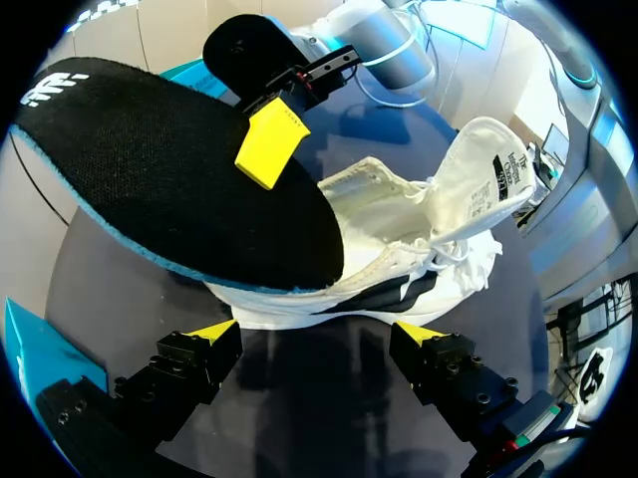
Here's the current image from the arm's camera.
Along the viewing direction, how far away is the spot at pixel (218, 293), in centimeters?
13.1 centimeters
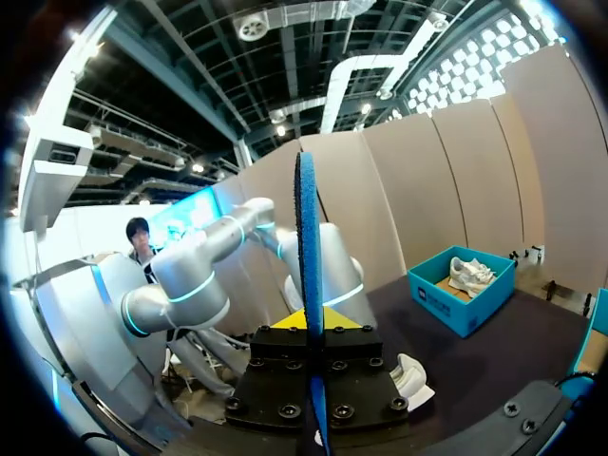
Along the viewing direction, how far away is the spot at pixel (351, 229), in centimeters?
179.0 centimeters
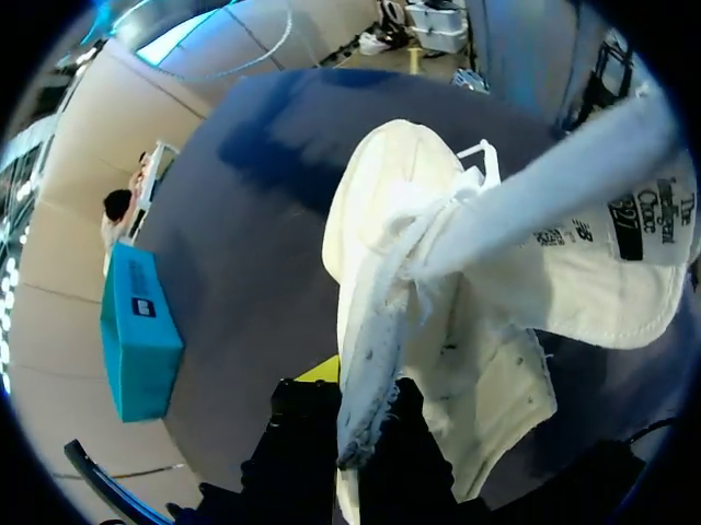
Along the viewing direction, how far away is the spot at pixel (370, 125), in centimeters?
28.3 centimeters
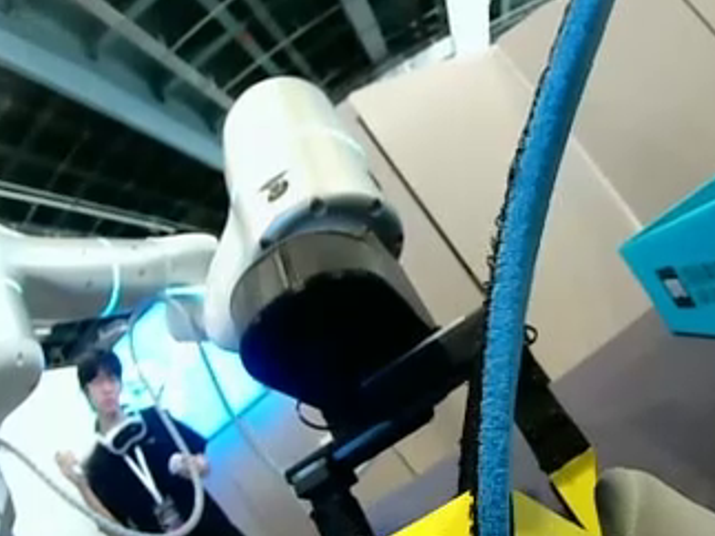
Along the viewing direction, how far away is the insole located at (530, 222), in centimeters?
7.7 centimeters
